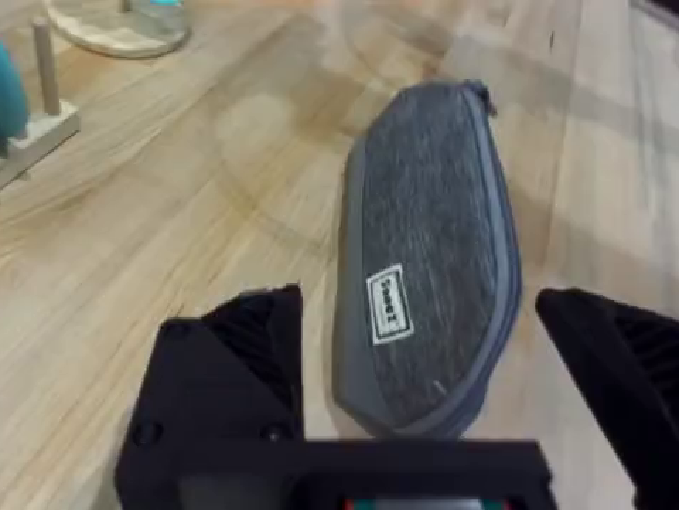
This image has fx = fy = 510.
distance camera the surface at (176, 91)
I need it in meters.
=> approx. 0.356 m
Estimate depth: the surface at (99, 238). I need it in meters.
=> approx. 0.266 m
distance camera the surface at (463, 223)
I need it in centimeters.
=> approx. 23.0 cm
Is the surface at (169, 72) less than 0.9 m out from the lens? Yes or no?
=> yes
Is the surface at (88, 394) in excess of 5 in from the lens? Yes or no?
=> yes
